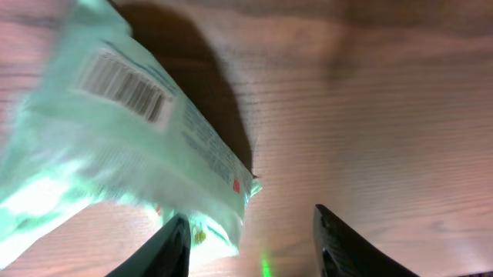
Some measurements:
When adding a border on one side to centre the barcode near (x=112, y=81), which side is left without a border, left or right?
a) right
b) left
a
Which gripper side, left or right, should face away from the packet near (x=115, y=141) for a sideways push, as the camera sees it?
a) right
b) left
a
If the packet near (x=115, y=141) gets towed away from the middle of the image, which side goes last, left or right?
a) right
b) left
a
